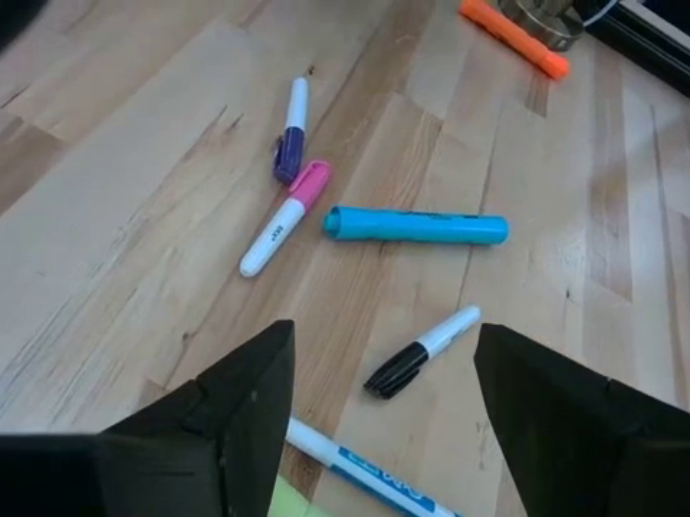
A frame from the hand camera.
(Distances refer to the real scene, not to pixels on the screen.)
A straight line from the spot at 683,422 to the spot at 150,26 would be 329 mm long.
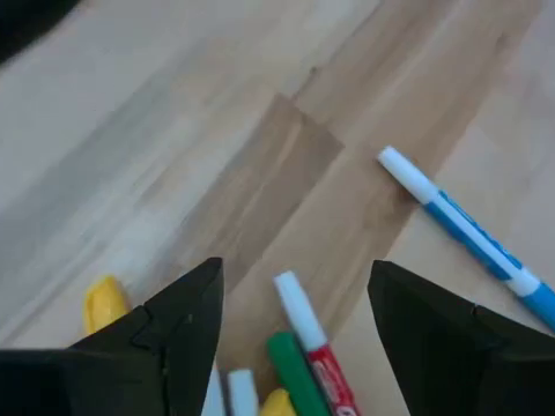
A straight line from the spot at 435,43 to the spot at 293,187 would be 122 mm long.
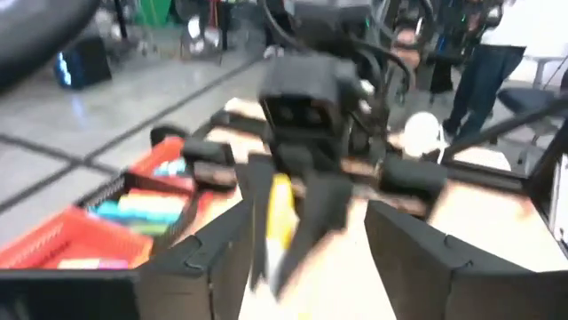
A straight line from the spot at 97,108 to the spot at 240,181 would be 3156 mm long.
